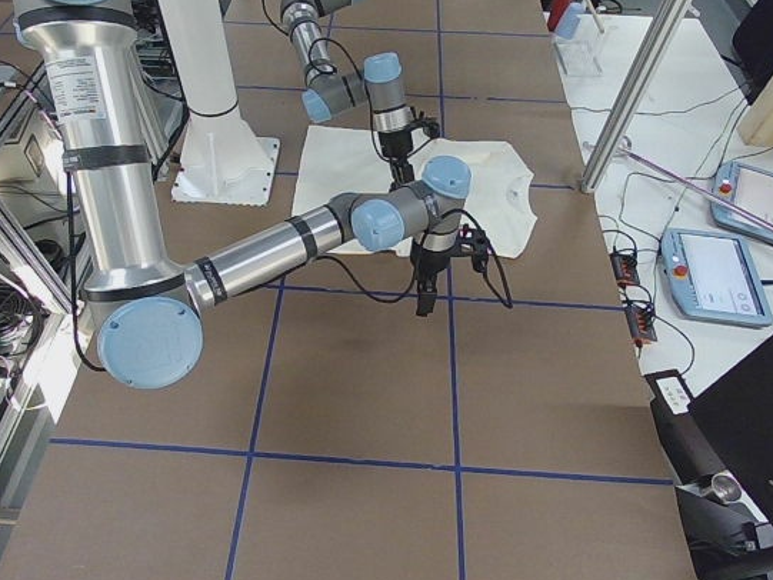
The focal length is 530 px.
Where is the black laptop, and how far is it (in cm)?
(753, 425), 88.0 cm
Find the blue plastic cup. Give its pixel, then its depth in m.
(566, 27), 1.978 m
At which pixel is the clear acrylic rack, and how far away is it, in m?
(582, 55), 1.976 m
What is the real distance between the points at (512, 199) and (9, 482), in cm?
187.3
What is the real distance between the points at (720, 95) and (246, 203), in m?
1.715
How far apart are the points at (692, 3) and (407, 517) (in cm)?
111.3
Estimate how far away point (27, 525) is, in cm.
94.2
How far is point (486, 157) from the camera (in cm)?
150.3
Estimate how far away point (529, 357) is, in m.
1.146
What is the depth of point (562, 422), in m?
1.059
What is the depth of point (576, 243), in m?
1.330
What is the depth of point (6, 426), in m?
1.787
